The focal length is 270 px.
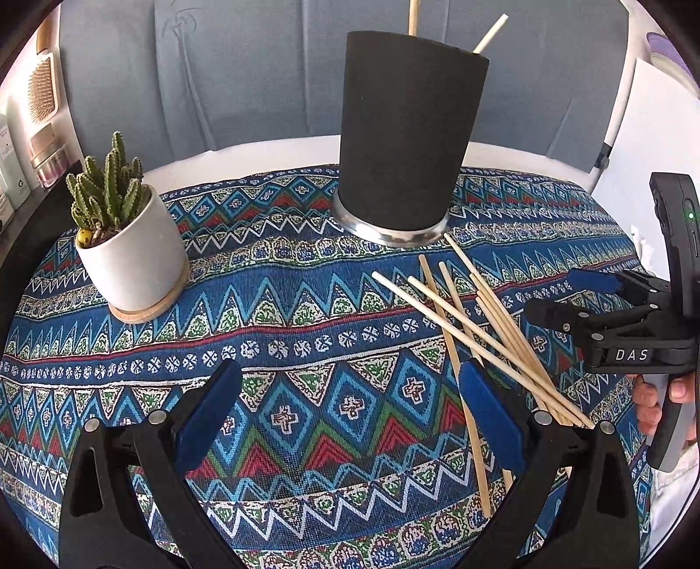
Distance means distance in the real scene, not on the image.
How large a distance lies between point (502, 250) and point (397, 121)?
0.16 metres

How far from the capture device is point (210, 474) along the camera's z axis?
103 mm

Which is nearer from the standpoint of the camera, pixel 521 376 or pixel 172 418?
pixel 172 418

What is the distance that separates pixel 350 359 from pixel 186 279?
137 millimetres

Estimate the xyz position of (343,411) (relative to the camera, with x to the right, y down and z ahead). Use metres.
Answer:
(-0.003, 0.068, 0.135)

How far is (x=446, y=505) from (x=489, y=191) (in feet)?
1.13

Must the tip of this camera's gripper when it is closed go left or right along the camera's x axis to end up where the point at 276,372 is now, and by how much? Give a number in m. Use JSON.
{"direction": "left", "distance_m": 0.041}

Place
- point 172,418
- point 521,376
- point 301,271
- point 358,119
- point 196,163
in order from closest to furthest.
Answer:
1. point 172,418
2. point 521,376
3. point 358,119
4. point 301,271
5. point 196,163

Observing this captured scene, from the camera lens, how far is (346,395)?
0.14m

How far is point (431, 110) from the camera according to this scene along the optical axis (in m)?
0.14

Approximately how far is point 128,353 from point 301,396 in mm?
130

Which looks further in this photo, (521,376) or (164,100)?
(164,100)

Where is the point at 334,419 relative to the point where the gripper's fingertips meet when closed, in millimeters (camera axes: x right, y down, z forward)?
(-8, 37, 1)

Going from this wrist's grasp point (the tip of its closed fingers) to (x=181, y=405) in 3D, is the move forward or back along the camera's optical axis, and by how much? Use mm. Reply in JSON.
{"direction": "back", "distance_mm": 59}

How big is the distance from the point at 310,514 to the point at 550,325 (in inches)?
6.88

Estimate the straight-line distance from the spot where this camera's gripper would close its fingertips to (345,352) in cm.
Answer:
2.8

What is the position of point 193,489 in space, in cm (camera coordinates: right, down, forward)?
(-8.3, 11.0, 9.4)

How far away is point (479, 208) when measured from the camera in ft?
0.90

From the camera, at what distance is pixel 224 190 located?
26.0 centimetres

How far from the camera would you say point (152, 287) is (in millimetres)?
149

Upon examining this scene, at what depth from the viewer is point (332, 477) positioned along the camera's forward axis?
4.37 inches

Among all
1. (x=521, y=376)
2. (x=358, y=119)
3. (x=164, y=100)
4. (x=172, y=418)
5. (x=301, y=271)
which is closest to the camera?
(x=172, y=418)

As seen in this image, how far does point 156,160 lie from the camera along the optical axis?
30.7 cm

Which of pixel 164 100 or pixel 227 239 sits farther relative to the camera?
pixel 164 100

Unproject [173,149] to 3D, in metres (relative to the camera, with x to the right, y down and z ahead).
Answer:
(-0.265, -0.205, 0.304)

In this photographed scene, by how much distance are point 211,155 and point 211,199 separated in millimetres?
144

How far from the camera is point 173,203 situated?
0.810ft
